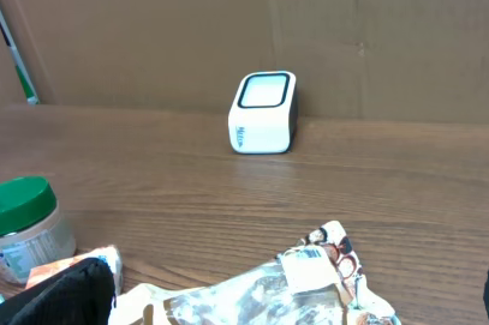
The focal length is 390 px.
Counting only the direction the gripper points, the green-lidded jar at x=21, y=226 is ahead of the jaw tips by 20.6cm.
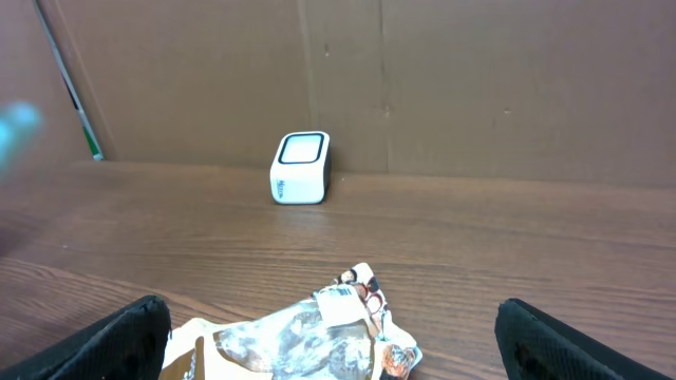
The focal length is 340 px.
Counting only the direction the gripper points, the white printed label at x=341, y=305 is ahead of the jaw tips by 16.6cm.
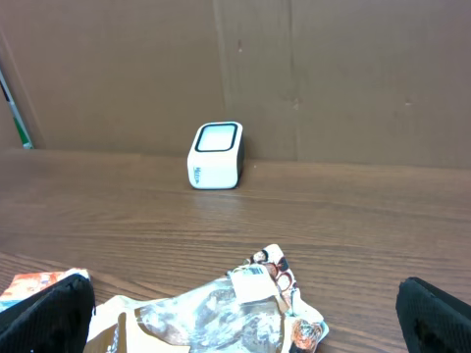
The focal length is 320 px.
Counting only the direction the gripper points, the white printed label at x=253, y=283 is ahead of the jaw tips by 16.6cm.
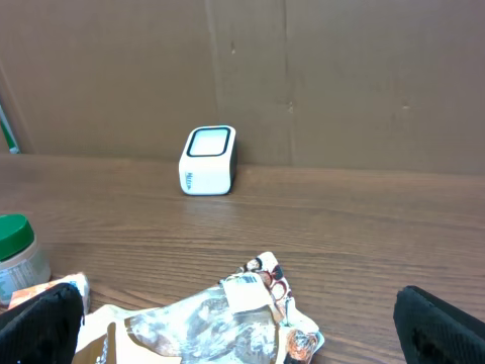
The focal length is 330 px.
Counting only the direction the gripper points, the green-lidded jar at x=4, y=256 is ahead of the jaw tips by 20.6cm.
